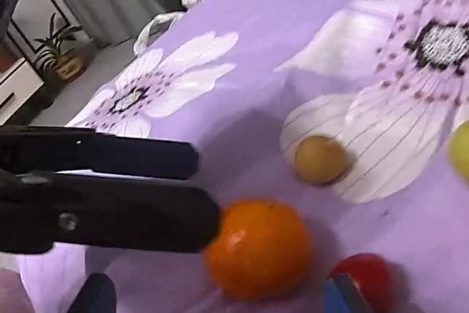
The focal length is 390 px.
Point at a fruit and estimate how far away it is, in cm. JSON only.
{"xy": [258, 258], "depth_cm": 14.8}
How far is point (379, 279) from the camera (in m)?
0.133
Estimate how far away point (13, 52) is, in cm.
203.8
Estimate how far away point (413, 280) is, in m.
0.144
